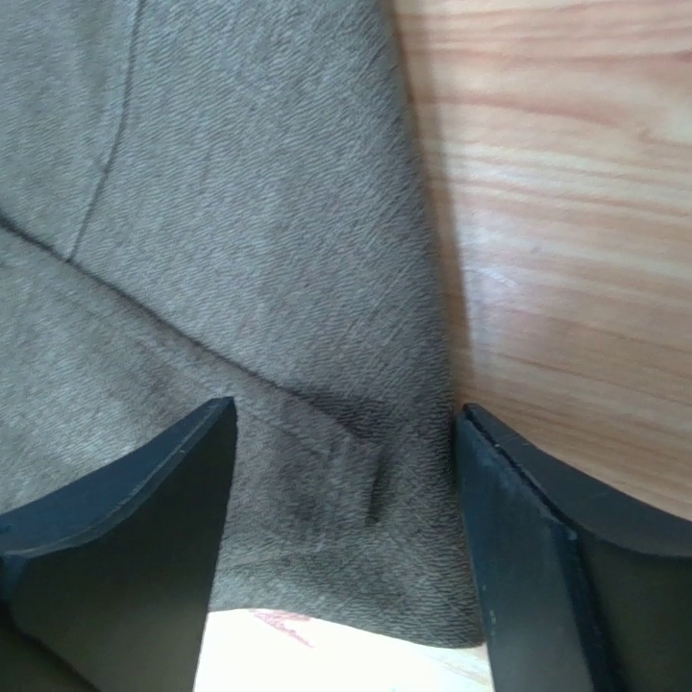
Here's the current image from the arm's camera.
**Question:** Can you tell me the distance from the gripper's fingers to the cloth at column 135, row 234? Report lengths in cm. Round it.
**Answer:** 9

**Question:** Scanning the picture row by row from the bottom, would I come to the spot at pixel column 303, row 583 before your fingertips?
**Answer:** yes

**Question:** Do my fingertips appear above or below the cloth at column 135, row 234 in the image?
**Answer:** below

